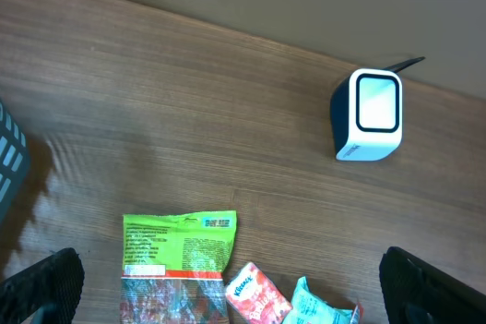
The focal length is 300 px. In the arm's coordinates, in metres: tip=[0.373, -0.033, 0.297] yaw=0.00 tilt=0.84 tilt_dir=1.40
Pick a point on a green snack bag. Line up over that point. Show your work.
Green snack bag: pixel (178, 246)
Where the gripper would land: (187, 271)
Offset right in the picture ≈ -0.012 m
Offset up in the picture ≈ 0.029 m
Picture right, in the arm's axes = (cos(yaw), sin(yaw)) = (cos(0.00), sin(0.00)) = (1.000, 0.000)
Picture up, in the arm's axes = (-sin(yaw), cos(yaw)) = (0.000, 1.000)
Move = offset right × picture right + offset up × picture up = -0.012 × (1.000, 0.000) + 0.029 × (0.000, 1.000) = (-0.012, 0.029) m
Target = tip + move = (0.373, -0.033) + (-0.012, 0.029) = (0.361, -0.004) m
Length of the move = √((-0.012)² + 0.029²) = 0.031 m
Already lined up (within 0.02 m)? 0.031 ≥ 0.02, so no
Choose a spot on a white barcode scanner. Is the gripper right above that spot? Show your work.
White barcode scanner: pixel (366, 101)
Where the gripper would land: (187, 271)
Offset right in the picture ≈ 0.238 m
Offset up in the picture ≈ 0.231 m
Picture right, in the arm's axes = (cos(yaw), sin(yaw)) = (cos(0.00), sin(0.00)) = (1.000, 0.000)
Picture up, in the arm's axes = (-sin(yaw), cos(yaw)) = (0.000, 1.000)
Move = offset right × picture right + offset up × picture up = 0.238 × (1.000, 0.000) + 0.231 × (0.000, 1.000) = (0.238, 0.231) m
Target = tip + move = (0.373, -0.033) + (0.238, 0.231) = (0.611, 0.198) m
Length of the move = √(0.238² + 0.231²) = 0.332 m
Lined up (within 0.02 m)? 0.332 ≥ 0.02, so no
